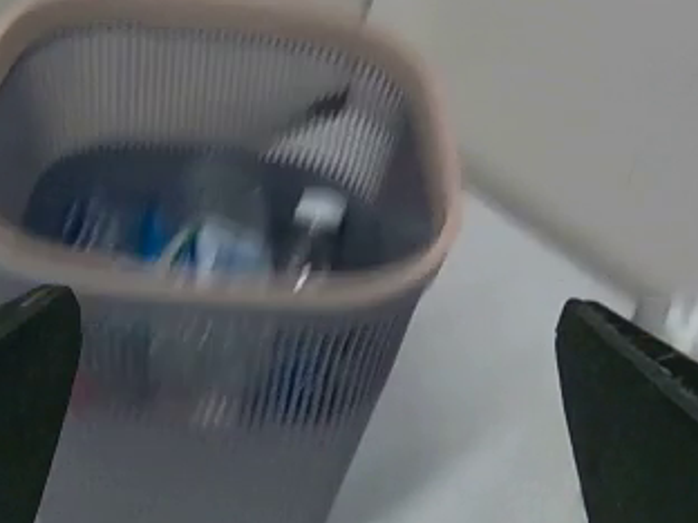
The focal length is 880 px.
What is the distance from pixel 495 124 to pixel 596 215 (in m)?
0.139

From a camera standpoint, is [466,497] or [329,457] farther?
[466,497]

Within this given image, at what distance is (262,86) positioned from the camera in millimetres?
552

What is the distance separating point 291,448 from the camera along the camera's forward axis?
1.452 ft

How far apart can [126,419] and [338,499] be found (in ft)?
0.908

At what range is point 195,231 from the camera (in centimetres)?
53.6

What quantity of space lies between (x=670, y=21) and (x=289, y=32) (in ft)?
1.206

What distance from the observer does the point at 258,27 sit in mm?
526

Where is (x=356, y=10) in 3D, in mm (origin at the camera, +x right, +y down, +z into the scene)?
(9, -279, 960)

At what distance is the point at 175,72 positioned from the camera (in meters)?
0.541

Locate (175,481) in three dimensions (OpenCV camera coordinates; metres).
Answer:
(-0.087, 0.110, 0.447)

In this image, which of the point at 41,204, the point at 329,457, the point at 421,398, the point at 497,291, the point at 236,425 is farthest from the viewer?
the point at 497,291

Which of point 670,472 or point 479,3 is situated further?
point 479,3

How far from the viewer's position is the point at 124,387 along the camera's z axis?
0.385m

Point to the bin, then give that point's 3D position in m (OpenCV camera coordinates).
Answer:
(193, 410), at (-0.070, 0.066, 0.398)

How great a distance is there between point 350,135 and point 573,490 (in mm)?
336

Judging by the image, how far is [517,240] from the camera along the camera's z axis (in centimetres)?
89.3

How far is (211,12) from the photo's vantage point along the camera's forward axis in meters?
0.516
